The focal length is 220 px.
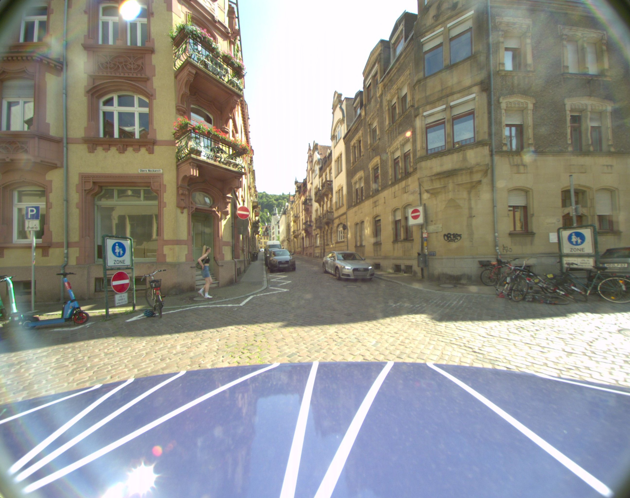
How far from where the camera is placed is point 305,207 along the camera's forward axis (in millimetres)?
35729

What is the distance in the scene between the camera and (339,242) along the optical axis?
919 inches

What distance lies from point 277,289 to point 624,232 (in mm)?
15356

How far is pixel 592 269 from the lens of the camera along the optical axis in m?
6.29

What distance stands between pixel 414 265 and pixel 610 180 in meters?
8.79

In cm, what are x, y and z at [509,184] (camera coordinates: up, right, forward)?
(278, 803, 920)

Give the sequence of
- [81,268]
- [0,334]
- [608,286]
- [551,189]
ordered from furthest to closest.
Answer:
1. [551,189]
2. [81,268]
3. [608,286]
4. [0,334]

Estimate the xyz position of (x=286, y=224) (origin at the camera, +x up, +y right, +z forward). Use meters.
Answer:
(8.81, -9.72, 72.08)

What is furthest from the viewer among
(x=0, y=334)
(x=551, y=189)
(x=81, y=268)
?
(x=551, y=189)

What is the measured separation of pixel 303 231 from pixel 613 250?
36.8m

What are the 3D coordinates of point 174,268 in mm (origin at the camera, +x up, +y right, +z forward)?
(-621, -5084, 7962)

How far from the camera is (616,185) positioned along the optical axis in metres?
9.64

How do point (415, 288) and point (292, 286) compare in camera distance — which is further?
point (292, 286)

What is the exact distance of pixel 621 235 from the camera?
378 inches

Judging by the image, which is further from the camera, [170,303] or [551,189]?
[551,189]

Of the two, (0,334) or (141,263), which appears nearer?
(0,334)

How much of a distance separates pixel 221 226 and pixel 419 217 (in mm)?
9066

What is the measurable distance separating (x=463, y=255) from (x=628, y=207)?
7.86 m

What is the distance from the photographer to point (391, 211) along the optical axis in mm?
13288

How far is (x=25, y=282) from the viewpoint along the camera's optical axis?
7.51 m

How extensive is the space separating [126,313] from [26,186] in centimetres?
629

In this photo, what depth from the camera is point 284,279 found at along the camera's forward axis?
12.6 meters

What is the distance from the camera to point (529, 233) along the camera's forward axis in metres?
9.39
